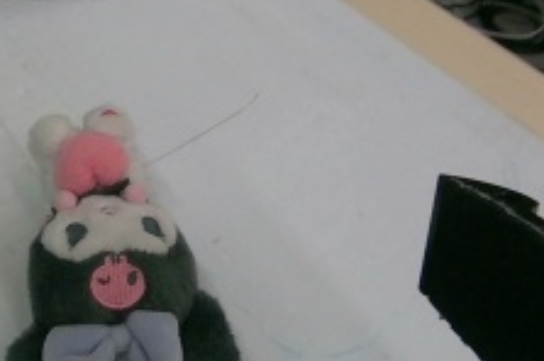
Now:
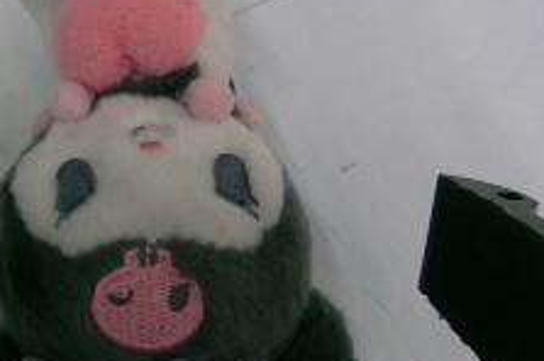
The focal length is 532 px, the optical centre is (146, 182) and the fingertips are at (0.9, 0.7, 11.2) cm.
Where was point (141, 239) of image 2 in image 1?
[112, 251]
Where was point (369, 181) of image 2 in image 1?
[228, 247]
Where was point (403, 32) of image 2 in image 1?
[235, 169]
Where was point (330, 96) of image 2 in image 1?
[200, 204]
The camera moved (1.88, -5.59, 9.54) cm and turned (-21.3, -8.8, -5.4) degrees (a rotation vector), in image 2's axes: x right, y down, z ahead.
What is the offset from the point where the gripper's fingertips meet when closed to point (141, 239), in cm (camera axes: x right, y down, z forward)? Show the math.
Same point in image 1: (112, 251)
Lens distortion: small
Without the rotation = (112, 251) rotated by (21.3, 8.8, 5.4) degrees = (198, 50)
Disparity in y = 50 - 239 = -189 px
Pixels from centre = 50 - 182 = -132 px
Depth = (focal length * move down - pixels from centre * move ahead) / disparity = (532 * (-5.59) - (-132) * 9.54) / (-189) = (-2973.88 - (-1259.28)) / (-189) = -1714.6 / (-189) = 9.1 cm
Right of the camera = (x - centre x) * depth / focal length = (141 - 146) * 9.1 / 532 = -0.1 cm
Down from the camera = (y - centre y) * depth / focal length = (239 - 182) * 9.1 / 532 = 1.0 cm
Offset = (right, down, depth) - fingertips = (-0.1, 1.0, 9.1) - (0.9, 0.7, 11.2) = (-1.0, 0.3, -2.1) cm
Would the fingertips close on that exact spot? yes
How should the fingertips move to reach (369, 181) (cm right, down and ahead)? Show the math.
Same point in image 1: (228, 247)
Lens distortion: small
Without the rotation = (228, 247) rotated by (21.3, 8.8, 5.4) degrees = (321, 57)
Disparity in y = 57 - 181 = -124 px
Pixels from centre = 57 - 182 = -125 px
Depth = (focal length * move down - pixels from centre * move ahead) / disparity = (532 * (-5.59) - (-125) * 9.54) / (-124) = (-2973.88 - (-1192.5)) / (-124) = -1781.38 / (-124) = 14.4 cm
Right of the camera = (x - centre x) * depth / focal length = (369 - 146) * 14.4 / 532 = 6.0 cm
Down from the camera = (y - centre y) * depth / focal length = (181 - 182) * 14.4 / 532 = 0.0 cm
Offset = (right, down, depth) - fingertips = (6.0, 0.0, 14.4) - (0.9, 0.7, 11.2) = (5.1, -0.7, 3.2) cm
Would the fingertips close on that exact spot? no
